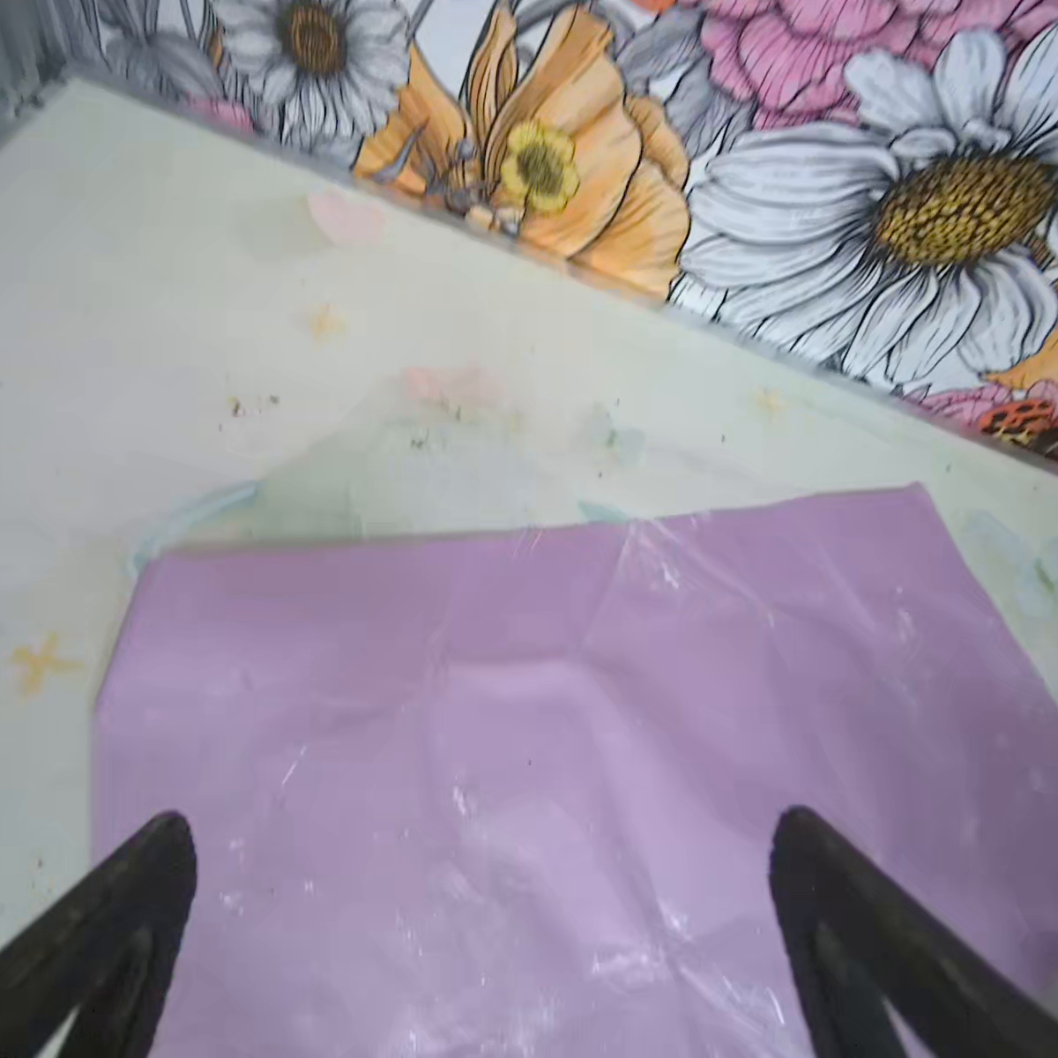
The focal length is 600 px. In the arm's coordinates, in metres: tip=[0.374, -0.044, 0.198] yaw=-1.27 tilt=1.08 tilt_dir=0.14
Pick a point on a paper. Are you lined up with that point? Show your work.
Paper: pixel (481, 747)
Where the gripper would land if lowered straight down: (350, 904)
Gap right in the image ≈ 0.052 m
Gap up in the image ≈ 0.058 m
Image right, in the arm's axes = (cos(yaw), sin(yaw)) = (cos(-1.27), sin(-1.27)) = (0.296, -0.955)
Image up, in the arm's axes = (-sin(yaw), cos(yaw)) = (0.955, 0.296)
Move = gap right · image right + gap up · image up = 0.052 · (0.296, -0.955) + 0.058 · (0.955, 0.296) = (0.071, -0.032) m
New position = tip + move = (0.374, -0.044) + (0.071, -0.032) = (0.445, -0.076) m
Length of the move = √(0.071² + (-0.032)²) = 0.078 m
Lined up (within 0.02 m)? 0.078 ≥ 0.02, so no
